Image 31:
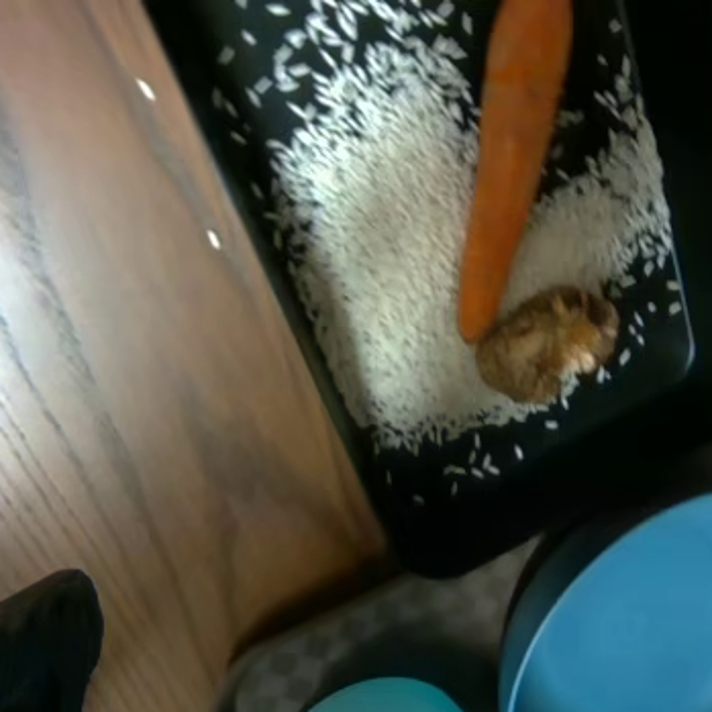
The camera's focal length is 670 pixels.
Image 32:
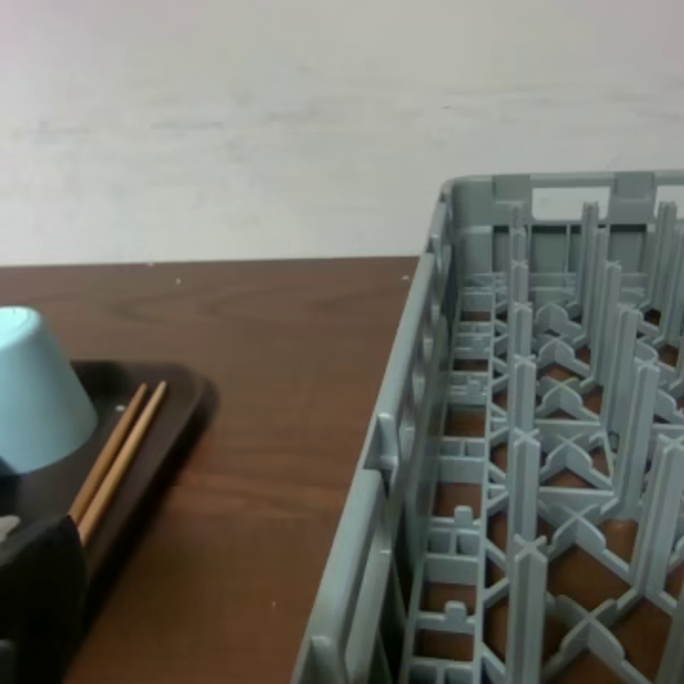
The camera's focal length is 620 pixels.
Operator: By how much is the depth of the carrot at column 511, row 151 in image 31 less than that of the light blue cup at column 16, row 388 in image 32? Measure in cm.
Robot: 10.8 cm.
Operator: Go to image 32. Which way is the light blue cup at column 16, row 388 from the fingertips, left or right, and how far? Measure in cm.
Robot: 21.5 cm to the left.
